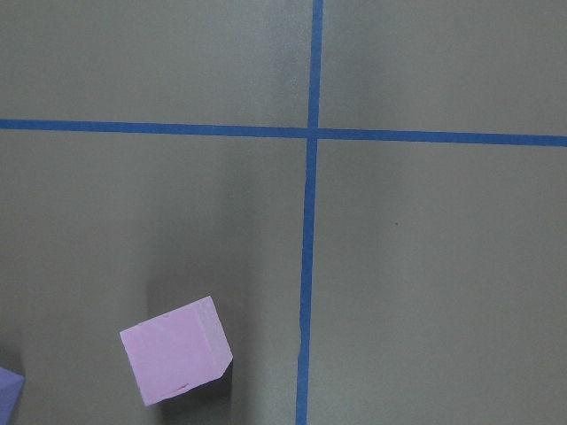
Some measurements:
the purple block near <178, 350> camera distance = 31.2 cm
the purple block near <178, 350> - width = 7.8 cm
